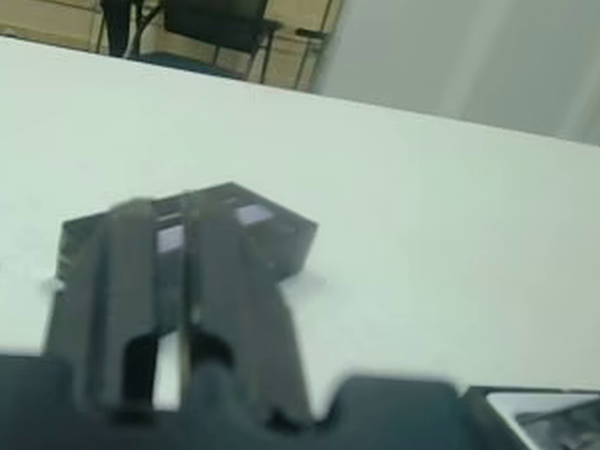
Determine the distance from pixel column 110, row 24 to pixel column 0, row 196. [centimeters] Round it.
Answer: 203
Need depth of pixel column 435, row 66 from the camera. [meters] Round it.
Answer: 2.42
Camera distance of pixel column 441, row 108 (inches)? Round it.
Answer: 97
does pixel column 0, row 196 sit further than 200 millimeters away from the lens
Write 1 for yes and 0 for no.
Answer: 1
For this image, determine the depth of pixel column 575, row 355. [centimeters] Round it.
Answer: 30
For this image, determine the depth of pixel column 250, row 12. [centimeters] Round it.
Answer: 223
